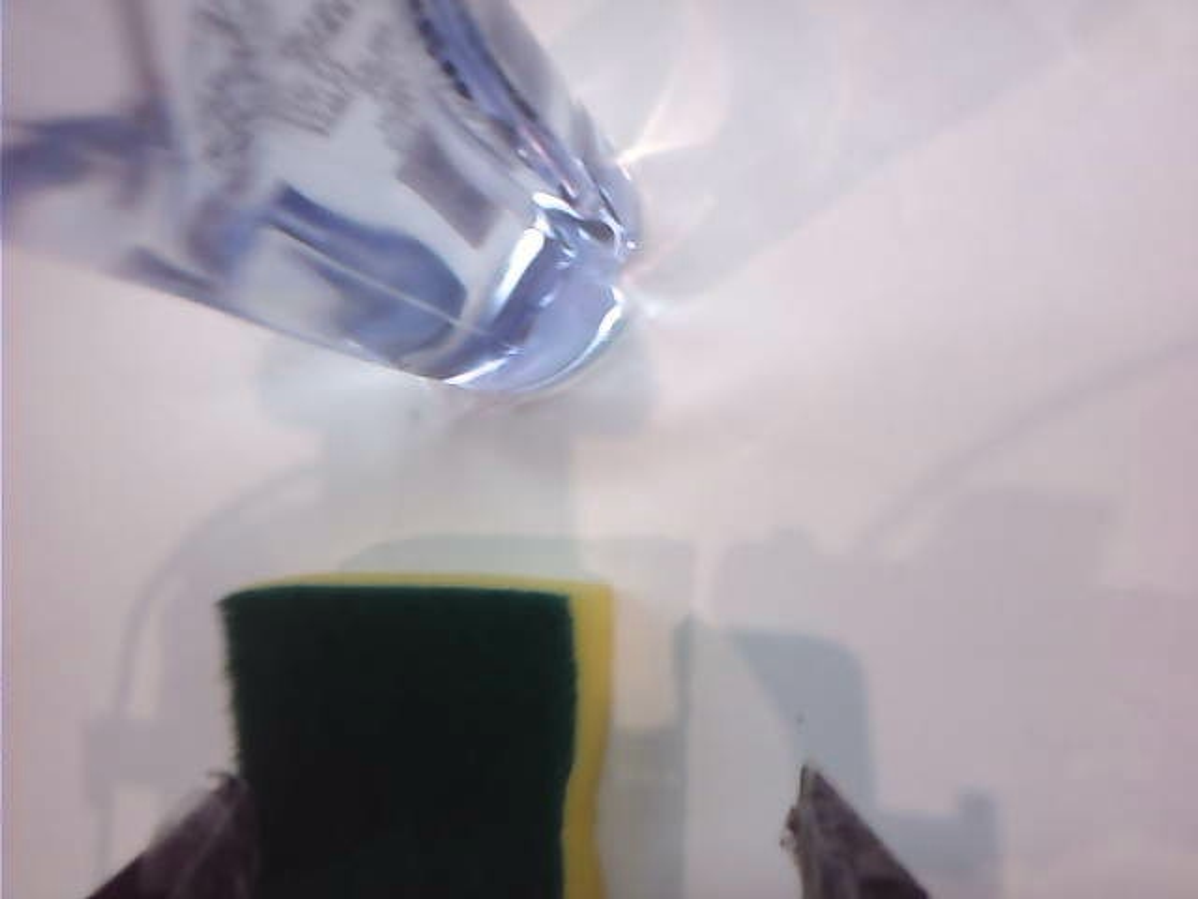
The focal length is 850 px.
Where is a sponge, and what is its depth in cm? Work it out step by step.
Location: (422, 716)
Opposite edges: (236, 736), (605, 736)
Apparent size = 605 - 236 = 369 px
True size ≈ 6.9 cm
Depth = focal length · true size / apparent size = 850 · 6.9 / 369 = 15.9 cm
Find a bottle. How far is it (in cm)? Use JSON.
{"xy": [377, 178], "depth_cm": 9.8}
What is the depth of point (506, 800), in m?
0.146
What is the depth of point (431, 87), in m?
0.095
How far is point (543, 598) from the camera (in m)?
0.146
